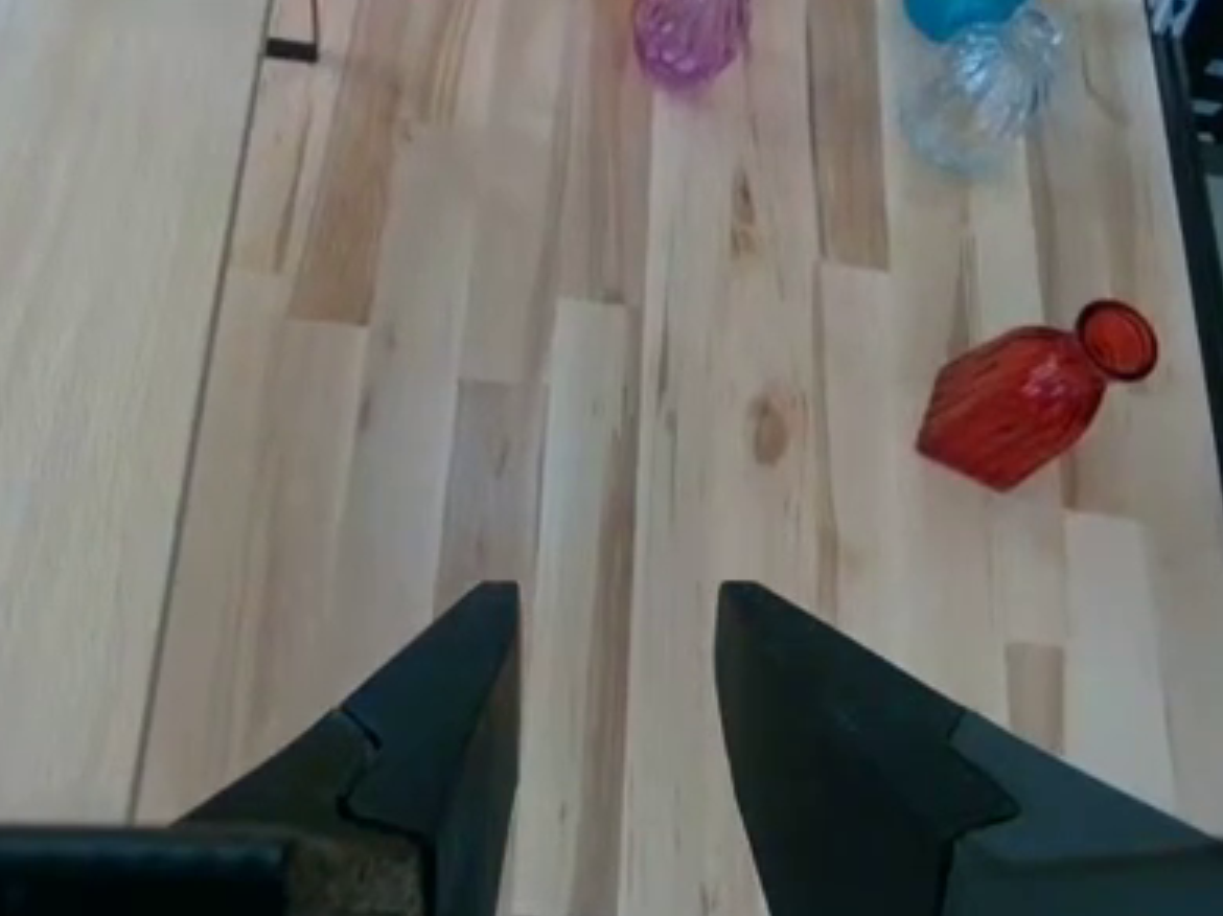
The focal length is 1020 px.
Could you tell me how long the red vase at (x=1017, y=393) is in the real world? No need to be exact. 0.11 m
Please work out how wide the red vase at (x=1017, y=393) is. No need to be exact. 0.06 m
